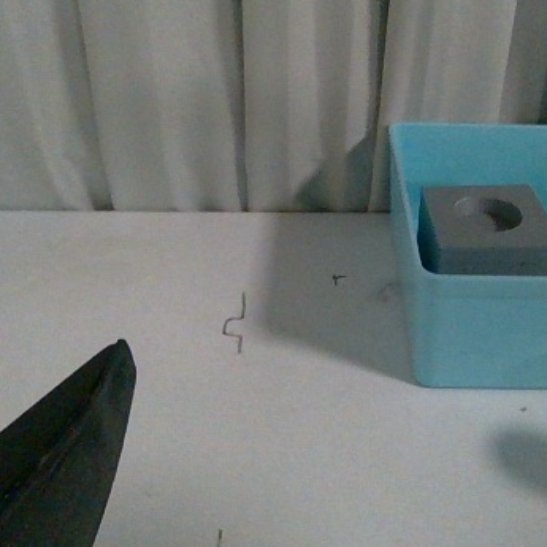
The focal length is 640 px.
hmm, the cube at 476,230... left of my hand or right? For the cube at 476,230, it's right.
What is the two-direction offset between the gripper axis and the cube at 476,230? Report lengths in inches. You'd move 4.1 in to the right and 6.6 in down.
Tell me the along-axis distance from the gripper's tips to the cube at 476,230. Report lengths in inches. It's 12.3 in.
